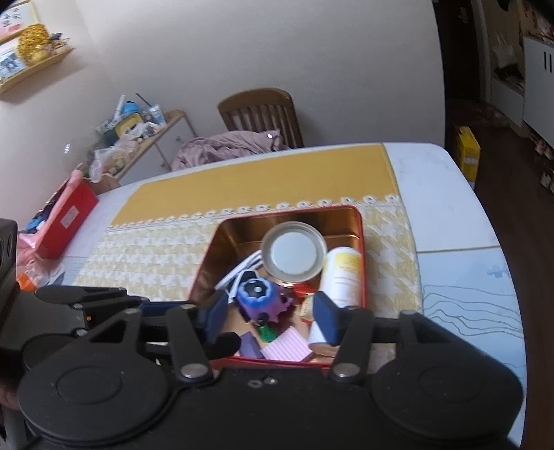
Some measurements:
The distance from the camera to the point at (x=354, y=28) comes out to 75.2 cm.
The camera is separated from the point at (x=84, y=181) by 72.9 cm.
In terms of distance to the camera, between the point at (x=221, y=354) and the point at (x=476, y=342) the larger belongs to the point at (x=476, y=342).
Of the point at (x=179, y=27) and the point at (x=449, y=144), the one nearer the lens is the point at (x=179, y=27).
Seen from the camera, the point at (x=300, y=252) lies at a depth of 29.4 cm.
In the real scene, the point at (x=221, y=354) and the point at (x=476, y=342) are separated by 24.7 cm, point to point.
